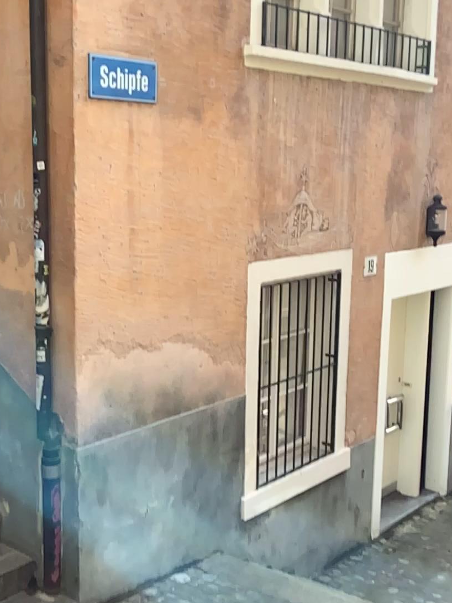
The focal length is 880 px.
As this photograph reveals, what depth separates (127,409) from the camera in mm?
4916

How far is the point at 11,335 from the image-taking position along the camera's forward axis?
15.7 feet

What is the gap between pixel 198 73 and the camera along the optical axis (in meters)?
4.99

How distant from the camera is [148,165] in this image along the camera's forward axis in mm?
4790

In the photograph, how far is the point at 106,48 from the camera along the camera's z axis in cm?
454

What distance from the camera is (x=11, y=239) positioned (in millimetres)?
4661

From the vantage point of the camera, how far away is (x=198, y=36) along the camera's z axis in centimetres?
496

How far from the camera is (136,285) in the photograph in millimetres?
4834

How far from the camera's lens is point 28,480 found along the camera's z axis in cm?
488
